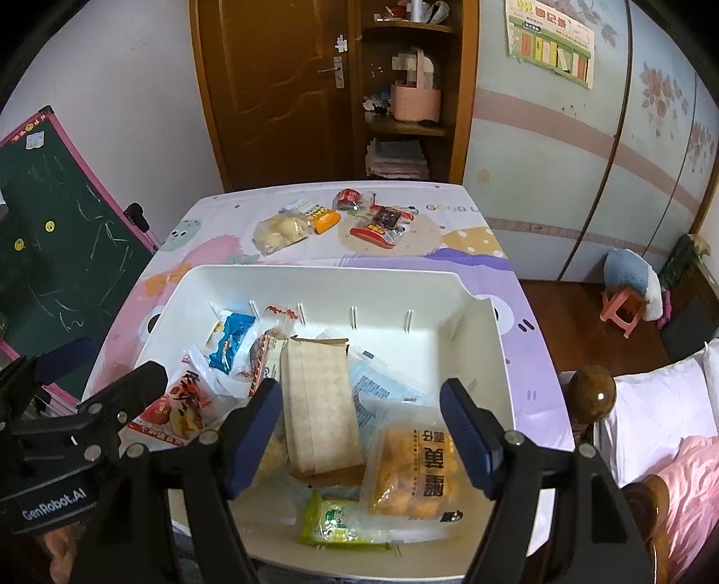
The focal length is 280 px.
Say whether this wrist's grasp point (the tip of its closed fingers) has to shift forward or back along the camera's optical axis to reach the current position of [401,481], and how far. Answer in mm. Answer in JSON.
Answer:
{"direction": "forward", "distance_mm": 27}

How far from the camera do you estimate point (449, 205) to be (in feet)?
1.63

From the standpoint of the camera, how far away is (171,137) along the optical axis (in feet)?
2.96

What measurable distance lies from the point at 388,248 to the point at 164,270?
0.40 m

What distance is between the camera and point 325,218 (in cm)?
43.8

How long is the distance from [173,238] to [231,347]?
37.2 centimetres

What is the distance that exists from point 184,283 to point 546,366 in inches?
16.75

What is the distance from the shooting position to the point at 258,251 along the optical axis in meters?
0.42

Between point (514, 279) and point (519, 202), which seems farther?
point (519, 202)

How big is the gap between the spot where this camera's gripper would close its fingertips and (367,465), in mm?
93

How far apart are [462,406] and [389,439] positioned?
10.8 centimetres

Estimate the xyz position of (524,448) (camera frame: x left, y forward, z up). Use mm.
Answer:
(-50, 65, -42)

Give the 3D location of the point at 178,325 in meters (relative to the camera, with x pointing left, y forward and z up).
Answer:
(0.194, 0.247, -0.018)

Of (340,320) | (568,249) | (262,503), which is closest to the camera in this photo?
(262,503)

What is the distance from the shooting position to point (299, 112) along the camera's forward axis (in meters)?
1.19

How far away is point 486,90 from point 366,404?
0.98 m

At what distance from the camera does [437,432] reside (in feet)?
0.62

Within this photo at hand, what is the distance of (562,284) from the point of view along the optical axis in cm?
128.7

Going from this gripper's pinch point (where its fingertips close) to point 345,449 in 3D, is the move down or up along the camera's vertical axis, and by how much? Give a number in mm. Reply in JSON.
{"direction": "down", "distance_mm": 68}

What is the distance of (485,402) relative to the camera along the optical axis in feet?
0.63

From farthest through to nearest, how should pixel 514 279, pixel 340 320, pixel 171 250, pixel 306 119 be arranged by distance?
1. pixel 306 119
2. pixel 171 250
3. pixel 514 279
4. pixel 340 320

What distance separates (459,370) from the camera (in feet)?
0.85

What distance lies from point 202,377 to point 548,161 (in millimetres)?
1235

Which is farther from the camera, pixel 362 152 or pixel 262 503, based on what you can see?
pixel 362 152

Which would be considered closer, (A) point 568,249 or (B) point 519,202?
(B) point 519,202

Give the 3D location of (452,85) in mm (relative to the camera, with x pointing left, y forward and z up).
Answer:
(-309, 651, 749)

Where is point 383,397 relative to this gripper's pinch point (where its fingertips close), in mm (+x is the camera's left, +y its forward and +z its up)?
(-19, 101, -41)
